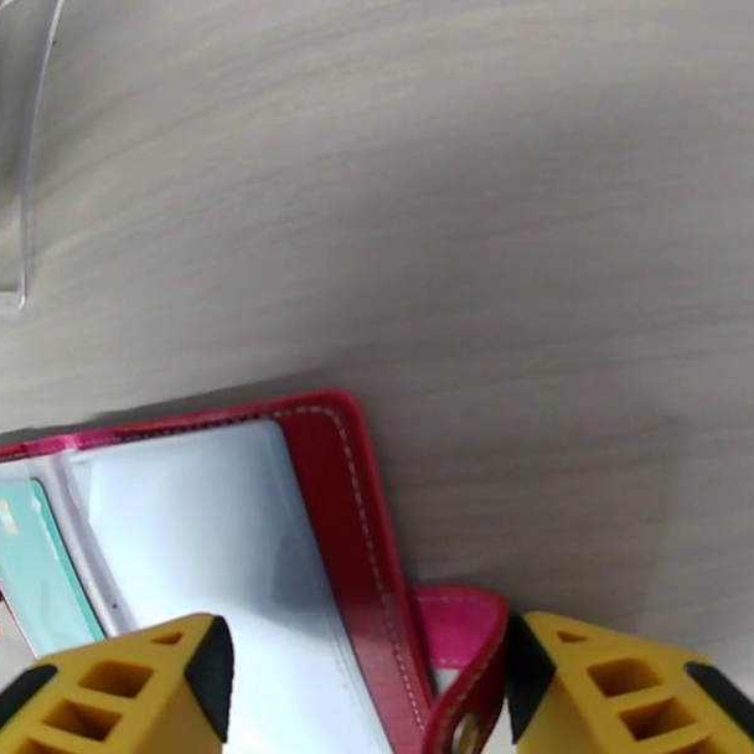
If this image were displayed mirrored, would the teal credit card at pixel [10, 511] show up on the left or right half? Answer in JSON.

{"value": "right"}

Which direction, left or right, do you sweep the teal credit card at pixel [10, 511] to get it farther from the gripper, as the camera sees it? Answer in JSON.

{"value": "left"}

